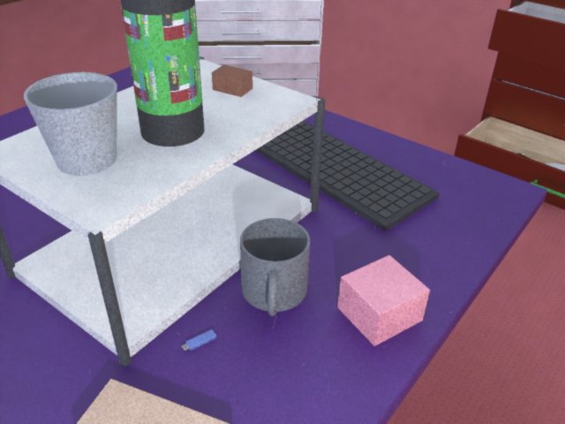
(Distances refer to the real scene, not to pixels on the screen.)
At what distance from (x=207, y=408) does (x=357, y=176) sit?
1.520 feet

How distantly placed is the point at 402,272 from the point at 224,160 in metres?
0.250

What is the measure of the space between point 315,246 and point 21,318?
388 mm

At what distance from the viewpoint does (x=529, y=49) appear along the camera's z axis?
1.869 meters

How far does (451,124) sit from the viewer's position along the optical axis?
2474 mm

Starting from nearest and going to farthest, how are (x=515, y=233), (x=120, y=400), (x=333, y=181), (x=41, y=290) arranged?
(x=120, y=400), (x=41, y=290), (x=515, y=233), (x=333, y=181)

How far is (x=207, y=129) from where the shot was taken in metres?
0.679

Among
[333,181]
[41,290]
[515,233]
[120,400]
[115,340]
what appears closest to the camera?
[120,400]

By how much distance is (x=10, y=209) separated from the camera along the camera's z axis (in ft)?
2.775

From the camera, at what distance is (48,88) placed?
0.593m

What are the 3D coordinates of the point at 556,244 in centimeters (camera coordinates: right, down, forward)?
(89.5, 10.5, 182.2)

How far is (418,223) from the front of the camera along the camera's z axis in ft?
2.742

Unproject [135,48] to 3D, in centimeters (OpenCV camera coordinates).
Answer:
(-15.3, -17.1, 58.1)

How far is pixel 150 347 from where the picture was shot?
642 millimetres

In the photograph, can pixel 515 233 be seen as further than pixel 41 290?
Yes

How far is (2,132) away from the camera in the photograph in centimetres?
103.2

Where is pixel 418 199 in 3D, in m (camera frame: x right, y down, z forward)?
(0.211, -0.020, 0.863)

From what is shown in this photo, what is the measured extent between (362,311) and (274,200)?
26.4 cm

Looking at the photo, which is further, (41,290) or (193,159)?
(41,290)

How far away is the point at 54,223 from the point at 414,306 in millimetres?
526

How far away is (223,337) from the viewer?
0.655 meters

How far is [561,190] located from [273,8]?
1.368 meters
